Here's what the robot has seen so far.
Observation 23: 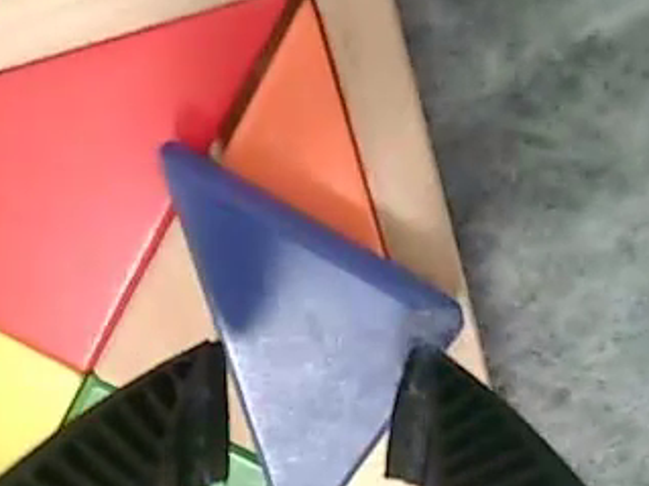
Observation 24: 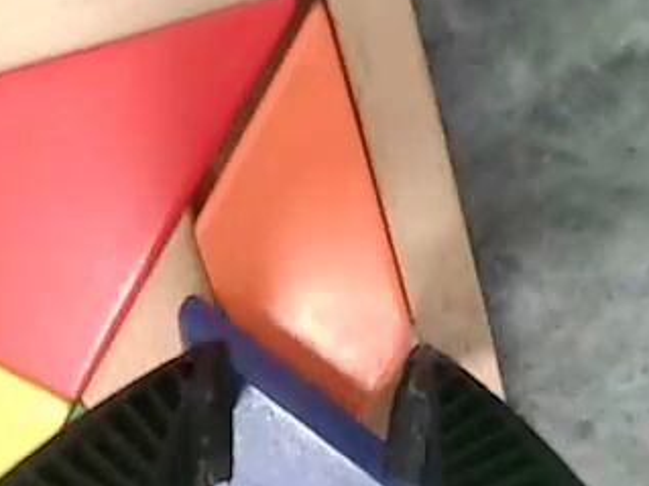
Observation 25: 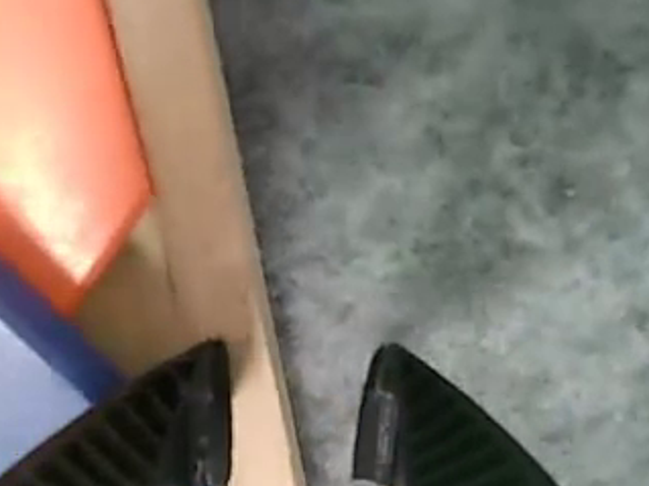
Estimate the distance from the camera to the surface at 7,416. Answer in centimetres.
roughly 11.6 cm
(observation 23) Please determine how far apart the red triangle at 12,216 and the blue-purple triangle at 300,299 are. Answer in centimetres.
roughly 4.8 cm
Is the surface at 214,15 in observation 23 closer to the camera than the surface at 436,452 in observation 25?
nope
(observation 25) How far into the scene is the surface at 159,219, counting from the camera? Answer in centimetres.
roughly 11.4 cm
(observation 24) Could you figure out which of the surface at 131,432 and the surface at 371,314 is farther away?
the surface at 371,314
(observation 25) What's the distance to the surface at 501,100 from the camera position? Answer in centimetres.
roughly 11.6 cm
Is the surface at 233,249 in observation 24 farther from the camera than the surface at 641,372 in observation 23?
nope
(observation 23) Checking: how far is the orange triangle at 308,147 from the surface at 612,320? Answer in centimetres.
roughly 5.7 cm
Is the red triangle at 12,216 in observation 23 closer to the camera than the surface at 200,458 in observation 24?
nope
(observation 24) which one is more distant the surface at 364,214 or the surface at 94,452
the surface at 364,214
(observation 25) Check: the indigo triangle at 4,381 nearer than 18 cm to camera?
yep
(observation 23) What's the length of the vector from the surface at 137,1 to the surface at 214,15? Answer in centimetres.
roughly 1.1 cm
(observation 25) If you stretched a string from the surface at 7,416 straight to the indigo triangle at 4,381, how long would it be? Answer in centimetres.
roughly 0.5 cm
